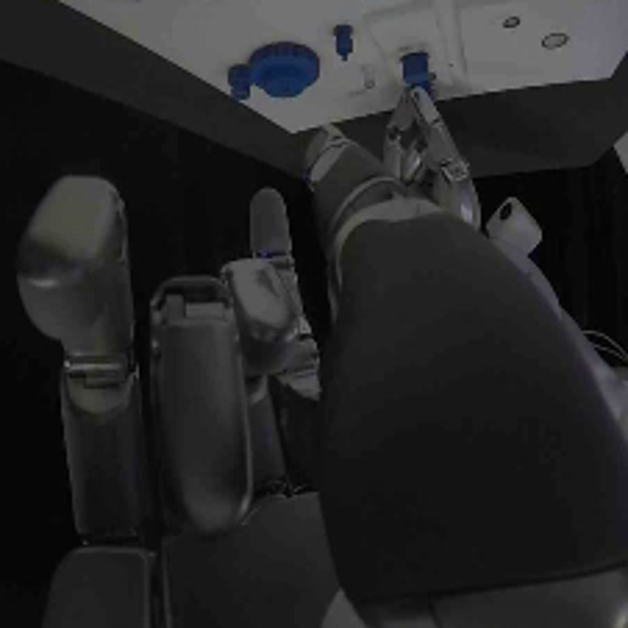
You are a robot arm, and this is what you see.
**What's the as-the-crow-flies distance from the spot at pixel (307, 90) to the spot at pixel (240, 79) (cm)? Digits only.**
8

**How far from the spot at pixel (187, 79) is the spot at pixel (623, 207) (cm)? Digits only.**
167

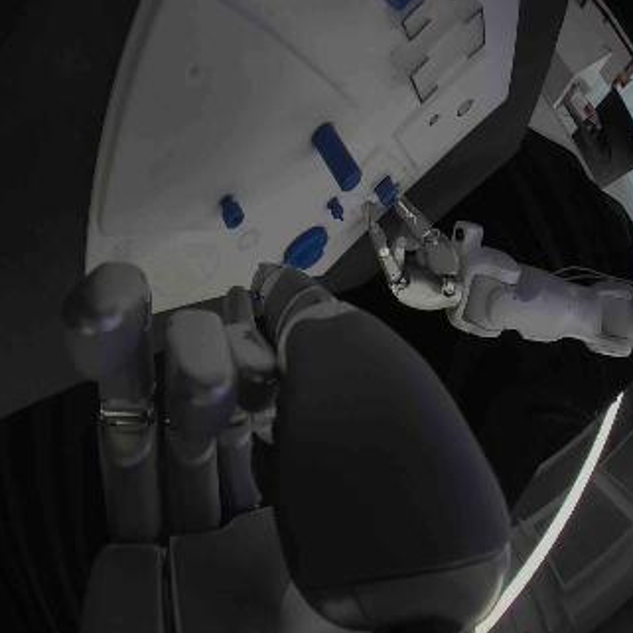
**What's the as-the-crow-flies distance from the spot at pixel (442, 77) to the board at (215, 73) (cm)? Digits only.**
17

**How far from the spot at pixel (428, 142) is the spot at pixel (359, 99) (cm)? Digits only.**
15

